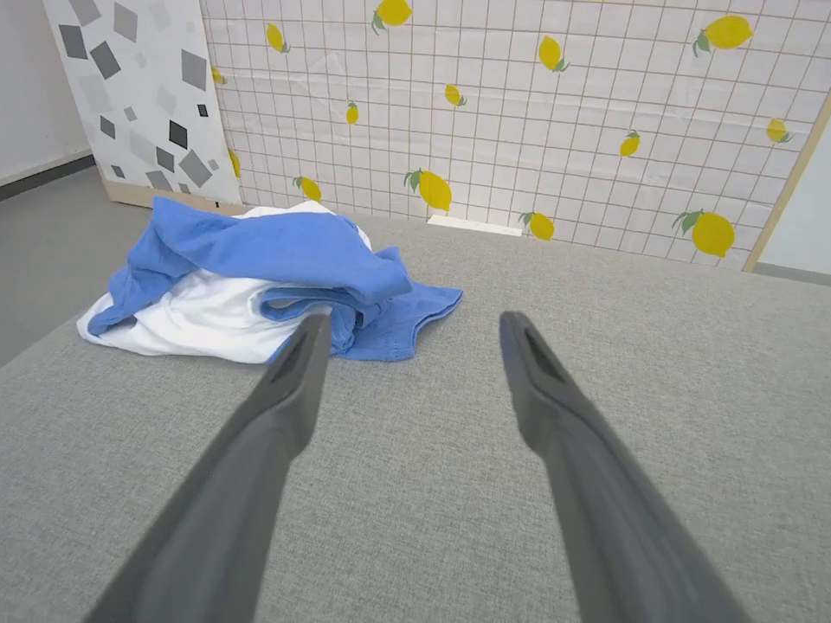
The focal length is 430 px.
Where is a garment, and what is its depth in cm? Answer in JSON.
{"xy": [217, 286], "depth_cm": 29.9}
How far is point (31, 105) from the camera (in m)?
1.439
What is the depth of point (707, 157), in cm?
77.6
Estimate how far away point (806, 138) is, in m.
0.707
